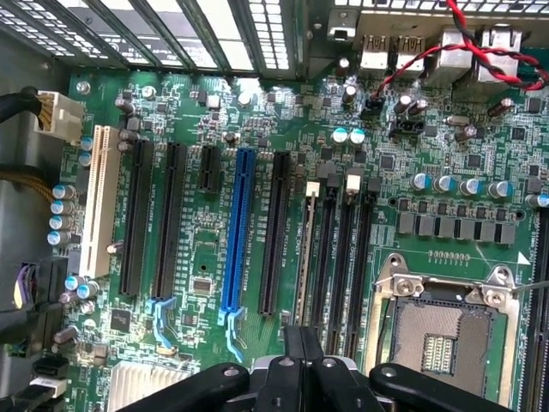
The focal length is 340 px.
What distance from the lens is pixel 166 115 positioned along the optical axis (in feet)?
0.656

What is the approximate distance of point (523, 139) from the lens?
17.9 centimetres

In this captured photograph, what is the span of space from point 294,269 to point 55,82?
0.181 m

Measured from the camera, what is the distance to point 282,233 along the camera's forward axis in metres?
0.189

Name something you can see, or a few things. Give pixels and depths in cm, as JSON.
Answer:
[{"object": "ram", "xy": [304, 249], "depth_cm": 19.0}, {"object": "open CPU socket", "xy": [447, 335], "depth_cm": 18.1}]

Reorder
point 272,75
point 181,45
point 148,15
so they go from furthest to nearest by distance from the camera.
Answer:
point 272,75 → point 181,45 → point 148,15

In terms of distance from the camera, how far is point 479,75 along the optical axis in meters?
0.154

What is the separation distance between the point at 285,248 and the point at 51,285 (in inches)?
5.37

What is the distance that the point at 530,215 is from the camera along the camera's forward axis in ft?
0.587

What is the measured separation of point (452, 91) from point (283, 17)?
10.7 cm

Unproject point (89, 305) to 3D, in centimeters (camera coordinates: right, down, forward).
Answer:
(-11.1, 5.7, 20.1)

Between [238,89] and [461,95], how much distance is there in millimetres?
122

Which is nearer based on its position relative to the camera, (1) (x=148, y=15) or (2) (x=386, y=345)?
(1) (x=148, y=15)

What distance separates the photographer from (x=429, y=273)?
7.23 inches

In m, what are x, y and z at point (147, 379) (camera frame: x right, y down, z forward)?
(-0.073, 0.097, 0.191)

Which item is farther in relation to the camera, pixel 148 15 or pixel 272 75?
pixel 272 75

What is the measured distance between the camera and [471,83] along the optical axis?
0.161 meters

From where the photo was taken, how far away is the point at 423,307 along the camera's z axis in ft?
0.598
